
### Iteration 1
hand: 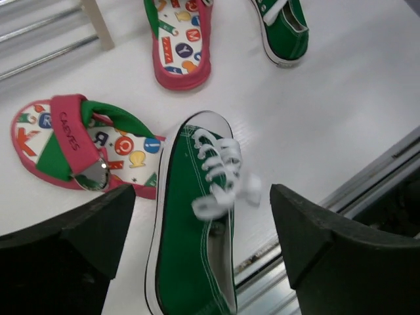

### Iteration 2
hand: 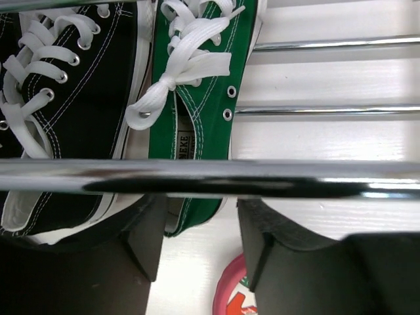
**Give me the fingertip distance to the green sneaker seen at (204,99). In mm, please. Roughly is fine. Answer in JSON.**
{"answer_mm": 58}

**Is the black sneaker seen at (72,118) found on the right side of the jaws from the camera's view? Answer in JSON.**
{"answer": false}


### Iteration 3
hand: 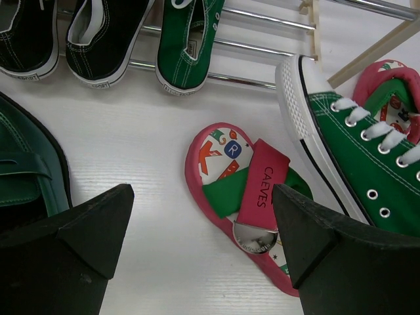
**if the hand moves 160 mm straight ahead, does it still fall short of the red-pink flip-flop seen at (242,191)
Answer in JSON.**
{"answer": false}


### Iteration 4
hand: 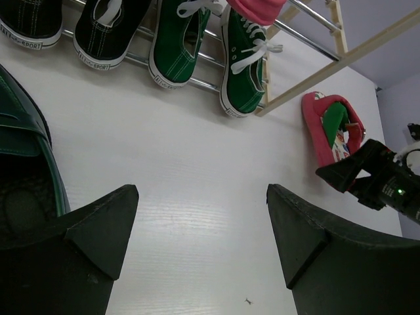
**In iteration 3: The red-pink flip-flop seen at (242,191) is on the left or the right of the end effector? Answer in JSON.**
{"answer": "right"}

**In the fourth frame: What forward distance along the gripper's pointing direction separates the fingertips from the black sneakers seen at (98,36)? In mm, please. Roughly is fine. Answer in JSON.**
{"answer_mm": 211}

